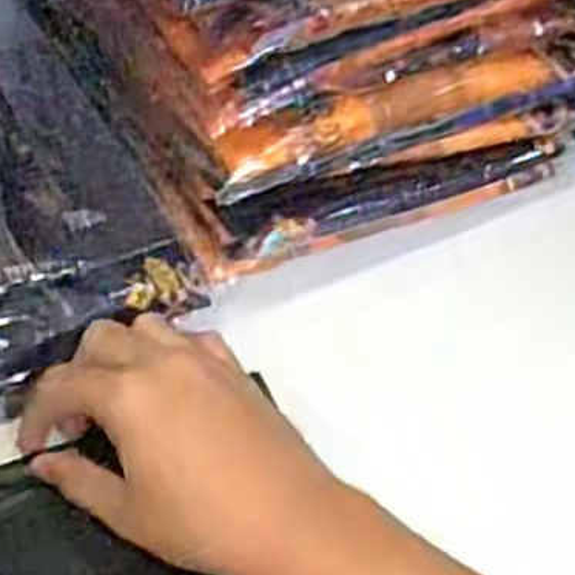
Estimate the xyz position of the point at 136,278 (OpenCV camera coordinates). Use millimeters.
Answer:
(-72, -5, 512)

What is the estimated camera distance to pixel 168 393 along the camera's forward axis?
44.4 centimetres

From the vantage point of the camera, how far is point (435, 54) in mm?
517

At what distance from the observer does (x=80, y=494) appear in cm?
46.6

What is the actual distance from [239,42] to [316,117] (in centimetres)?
7.1

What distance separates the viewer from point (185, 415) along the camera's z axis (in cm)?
44.0

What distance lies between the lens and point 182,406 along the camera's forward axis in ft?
1.448

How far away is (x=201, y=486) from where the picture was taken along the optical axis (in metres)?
0.429

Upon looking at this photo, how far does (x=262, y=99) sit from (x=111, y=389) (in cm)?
14.5

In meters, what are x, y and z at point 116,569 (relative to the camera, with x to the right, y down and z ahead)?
(-0.069, 0.113, 0.433)

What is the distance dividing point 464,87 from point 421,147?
0.039m

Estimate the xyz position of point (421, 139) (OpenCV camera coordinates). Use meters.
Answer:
(0.069, -0.076, 0.555)

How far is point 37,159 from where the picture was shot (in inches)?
21.29

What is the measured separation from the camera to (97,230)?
1.704 ft

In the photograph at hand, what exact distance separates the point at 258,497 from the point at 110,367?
8.5 centimetres

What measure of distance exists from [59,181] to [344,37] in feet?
0.532

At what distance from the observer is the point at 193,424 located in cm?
43.8
